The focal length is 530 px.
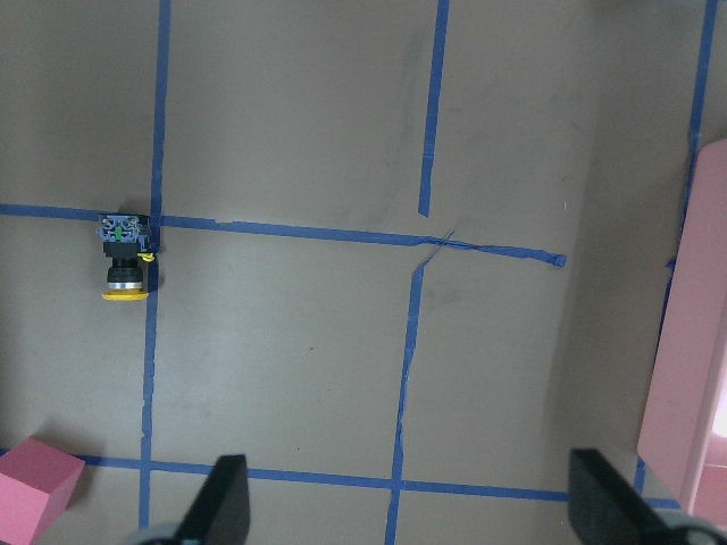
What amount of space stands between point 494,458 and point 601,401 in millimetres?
115

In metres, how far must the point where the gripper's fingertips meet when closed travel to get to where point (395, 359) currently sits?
0.335

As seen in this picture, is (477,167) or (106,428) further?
(106,428)

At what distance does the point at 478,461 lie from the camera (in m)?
0.506

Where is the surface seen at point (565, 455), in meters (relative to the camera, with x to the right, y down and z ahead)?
(0.192, 0.174, 0.506)

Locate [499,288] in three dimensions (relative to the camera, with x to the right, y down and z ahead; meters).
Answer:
(0.124, 0.013, 0.486)

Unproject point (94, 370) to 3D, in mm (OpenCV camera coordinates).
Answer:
(-255, 91, 497)

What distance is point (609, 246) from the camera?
0.481m

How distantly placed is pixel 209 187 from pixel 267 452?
0.255 meters

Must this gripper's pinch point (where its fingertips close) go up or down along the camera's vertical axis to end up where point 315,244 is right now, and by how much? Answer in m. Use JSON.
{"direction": "up", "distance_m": 0.085}

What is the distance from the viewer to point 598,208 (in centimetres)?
47.7

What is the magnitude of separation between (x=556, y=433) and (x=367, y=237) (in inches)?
10.20

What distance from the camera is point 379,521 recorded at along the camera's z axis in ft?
1.687

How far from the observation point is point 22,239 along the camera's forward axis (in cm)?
48.2

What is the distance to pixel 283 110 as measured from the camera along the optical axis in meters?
0.466

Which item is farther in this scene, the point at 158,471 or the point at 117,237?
the point at 158,471

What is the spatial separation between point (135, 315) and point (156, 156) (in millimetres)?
147

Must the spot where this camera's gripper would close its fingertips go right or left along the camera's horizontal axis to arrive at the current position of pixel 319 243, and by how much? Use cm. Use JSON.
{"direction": "left", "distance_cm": 5.3}

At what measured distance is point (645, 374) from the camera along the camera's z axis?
496mm

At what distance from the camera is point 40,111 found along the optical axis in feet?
1.532

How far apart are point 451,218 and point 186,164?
24.3 cm

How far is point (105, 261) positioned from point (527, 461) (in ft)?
1.443

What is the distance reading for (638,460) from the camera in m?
0.507

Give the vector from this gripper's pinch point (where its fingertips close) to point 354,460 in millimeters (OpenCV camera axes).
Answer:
(-22, 121, 346)
